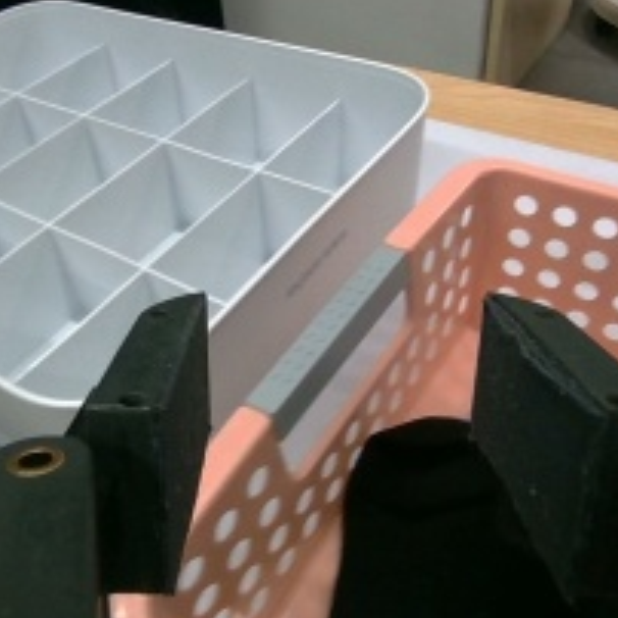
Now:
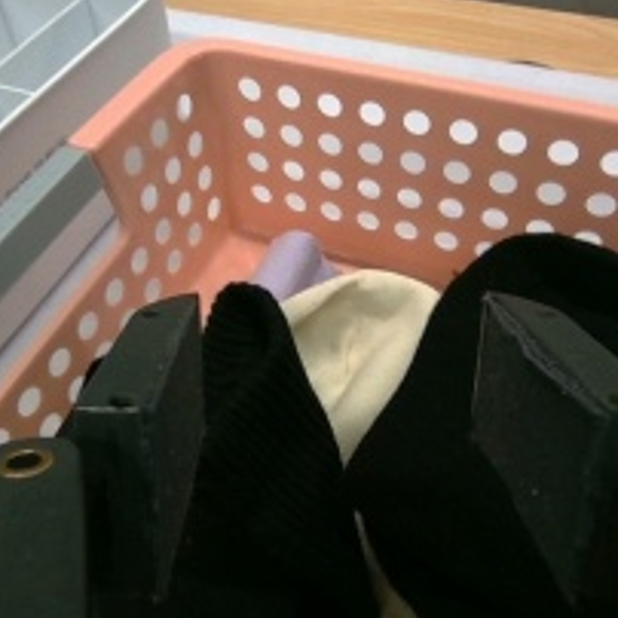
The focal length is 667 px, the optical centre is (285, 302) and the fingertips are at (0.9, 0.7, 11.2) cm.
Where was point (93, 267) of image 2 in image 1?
[383, 352]
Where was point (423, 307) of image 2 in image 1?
out of view
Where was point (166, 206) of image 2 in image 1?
[438, 301]
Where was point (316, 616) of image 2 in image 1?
out of view
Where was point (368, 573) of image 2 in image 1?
out of view
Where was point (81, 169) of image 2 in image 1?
[398, 267]
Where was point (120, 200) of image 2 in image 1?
[414, 295]
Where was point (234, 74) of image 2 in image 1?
[514, 192]
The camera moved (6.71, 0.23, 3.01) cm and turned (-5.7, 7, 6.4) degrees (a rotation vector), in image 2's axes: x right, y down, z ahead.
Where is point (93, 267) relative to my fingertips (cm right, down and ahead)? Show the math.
In image 1: (383, 352)
Lens distortion: small
Corrected for the turn = (383, 352) rotated by (5.7, -7, -6.4) degrees = (302, 279)
Shift in x = 302 − 93 = 209 px
Pixels from centre = 302 − 285 = 17 px
Depth = (focal length × move right − pixels from centre × move ahead) ÷ shift = (667 × 6.71 − 17 × 3.01) ÷ 209 = (4475.57 − 51.17) ÷ 209 = 4424.4 ÷ 209 = 21.2 cm
Right of the camera = (x − centre x) × depth ÷ focal length = (93 − 285) × 21.2 ÷ 667 = -6.1 cm
Down from the camera = (y − centre y) × depth ÷ focal length = (267 − 302) × 21.2 ÷ 667 = -1.1 cm
Offset = (right, down, depth) − fingertips = (-6.1, -1.1, 21.2) − (0.9, 0.7, 11.2) = (-7.0, -1.8, 10.0) cm
If I closed now, would that point be between the fingertips? no
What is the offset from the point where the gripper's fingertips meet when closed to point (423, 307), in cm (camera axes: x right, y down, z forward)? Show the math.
In image 1: out of view, so can't triangulate
Depth by eye ≈ 18.9 cm
Right of the camera = (x − centre x) × depth ÷ focal length = (423 − 285) × 18.9 ÷ 667 = 3.9 cm
Down from the camera = (y − centre y) × depth ÷ focal length = (307 − 302) × 18.9 ÷ 667 = 0.1 cm
Offset = (right, down, depth) − fingertips = (3.9, 0.1, 18.9) − (0.9, 0.7, 11.2) = (3.0, -0.6, 7.7) cm
If I closed now, would that point be between the fingertips? no
